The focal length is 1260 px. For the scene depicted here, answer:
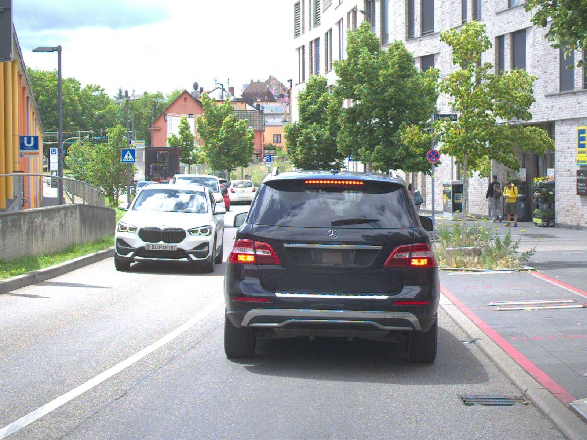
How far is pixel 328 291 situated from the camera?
10.3 metres

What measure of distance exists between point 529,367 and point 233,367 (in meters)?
2.60

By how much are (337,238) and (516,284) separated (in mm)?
9918

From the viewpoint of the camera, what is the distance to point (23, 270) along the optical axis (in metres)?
20.3

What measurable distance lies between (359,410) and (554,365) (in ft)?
9.06

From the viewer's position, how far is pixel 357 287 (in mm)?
10333

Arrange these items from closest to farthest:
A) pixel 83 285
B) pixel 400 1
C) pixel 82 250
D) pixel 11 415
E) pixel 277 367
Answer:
pixel 11 415
pixel 277 367
pixel 83 285
pixel 82 250
pixel 400 1

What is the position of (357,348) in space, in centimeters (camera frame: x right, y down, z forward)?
(55, 109, 1074)

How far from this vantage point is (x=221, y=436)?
316 inches

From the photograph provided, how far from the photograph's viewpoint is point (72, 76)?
28.6 metres

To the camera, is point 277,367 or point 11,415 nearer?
point 11,415

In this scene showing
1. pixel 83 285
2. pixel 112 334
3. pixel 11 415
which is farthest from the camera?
pixel 83 285

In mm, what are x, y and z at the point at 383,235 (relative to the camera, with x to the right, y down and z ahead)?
(741, 125, 10338)

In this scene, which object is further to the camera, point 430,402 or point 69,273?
point 69,273

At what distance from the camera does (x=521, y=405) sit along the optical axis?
9509 millimetres

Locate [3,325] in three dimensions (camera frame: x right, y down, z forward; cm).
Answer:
(-323, 116, 1404)

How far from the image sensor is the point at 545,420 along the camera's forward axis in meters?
8.71

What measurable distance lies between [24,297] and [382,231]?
841 centimetres

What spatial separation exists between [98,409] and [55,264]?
13.9 m

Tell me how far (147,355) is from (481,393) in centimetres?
344

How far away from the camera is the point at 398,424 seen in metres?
8.58

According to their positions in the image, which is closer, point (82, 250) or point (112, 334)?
point (112, 334)

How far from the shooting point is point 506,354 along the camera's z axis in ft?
39.4
